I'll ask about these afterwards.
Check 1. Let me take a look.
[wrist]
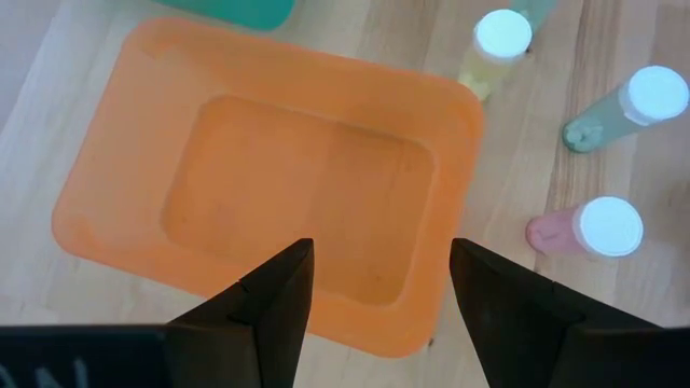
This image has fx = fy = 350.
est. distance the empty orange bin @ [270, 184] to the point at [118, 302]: 0.12 m.
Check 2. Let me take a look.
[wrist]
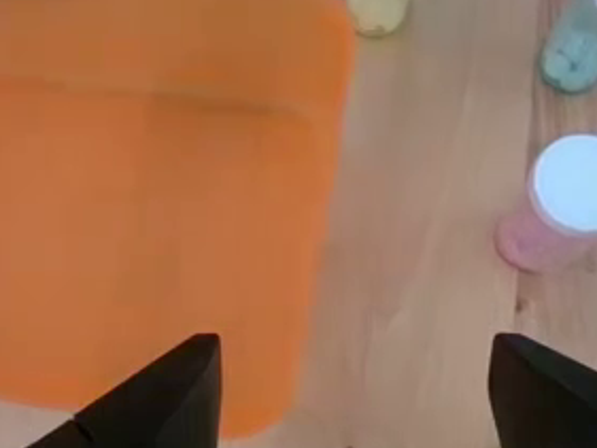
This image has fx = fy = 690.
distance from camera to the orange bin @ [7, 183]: 0.26 m.
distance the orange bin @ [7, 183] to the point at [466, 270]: 0.17 m.
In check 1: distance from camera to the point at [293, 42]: 0.25 m.
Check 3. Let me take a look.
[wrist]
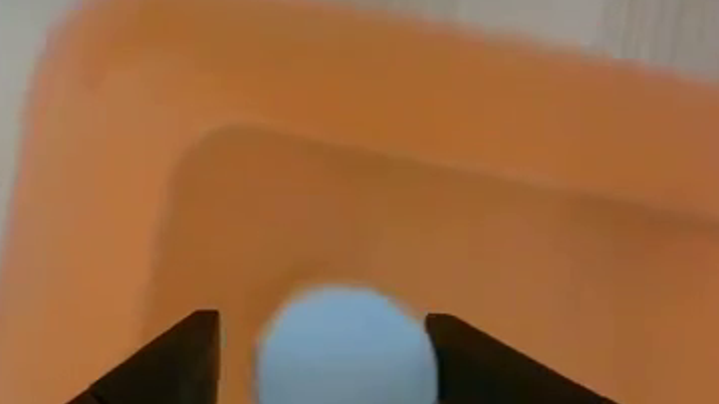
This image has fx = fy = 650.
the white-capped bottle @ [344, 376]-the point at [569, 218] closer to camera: The white-capped bottle @ [344, 376].
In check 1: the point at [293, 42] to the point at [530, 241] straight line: 0.21 m.
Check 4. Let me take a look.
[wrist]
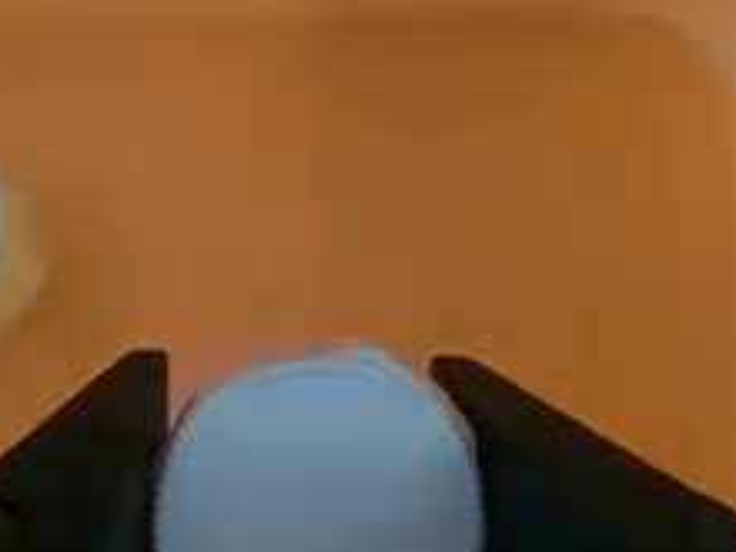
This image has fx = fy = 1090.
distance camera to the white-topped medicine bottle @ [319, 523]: 0.09 m.
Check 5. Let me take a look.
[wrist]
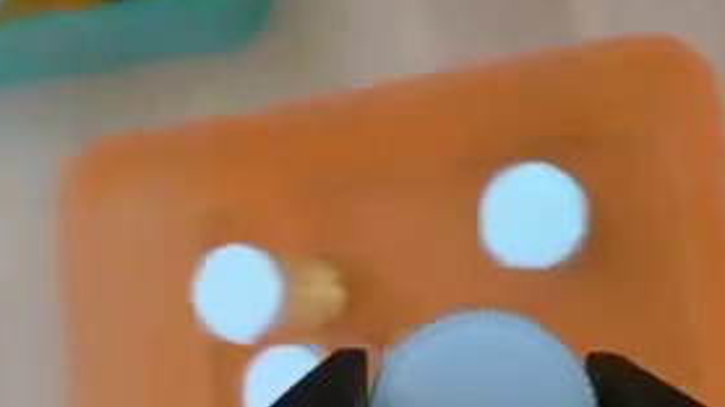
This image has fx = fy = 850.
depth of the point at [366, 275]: 0.29 m.
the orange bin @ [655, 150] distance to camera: 0.26 m.
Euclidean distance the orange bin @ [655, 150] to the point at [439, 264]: 0.08 m.
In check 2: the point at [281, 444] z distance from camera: 0.23 m.
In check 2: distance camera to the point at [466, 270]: 0.24 m.
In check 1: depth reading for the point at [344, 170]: 0.23 m.
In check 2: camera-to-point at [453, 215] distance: 0.24 m.
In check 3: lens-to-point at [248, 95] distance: 0.15 m.
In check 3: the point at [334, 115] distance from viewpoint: 0.16 m.
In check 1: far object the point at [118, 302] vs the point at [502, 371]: The point at [118, 302].
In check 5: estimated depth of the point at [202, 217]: 0.31 m.
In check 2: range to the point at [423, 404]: 0.23 m.
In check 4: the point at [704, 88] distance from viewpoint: 0.19 m.
